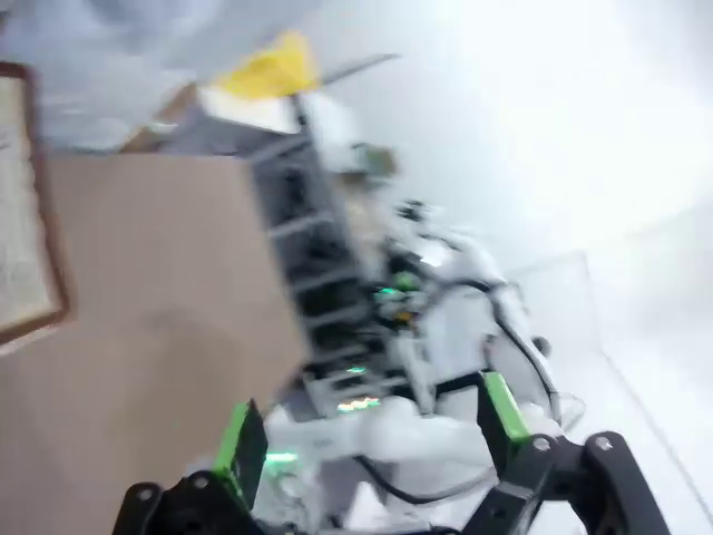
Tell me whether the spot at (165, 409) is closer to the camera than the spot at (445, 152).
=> yes
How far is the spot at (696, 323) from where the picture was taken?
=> 11.8 feet
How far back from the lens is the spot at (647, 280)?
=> 13.1 feet
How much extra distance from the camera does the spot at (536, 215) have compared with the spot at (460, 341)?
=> 4.1 feet
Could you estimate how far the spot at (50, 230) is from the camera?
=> 0.9 feet
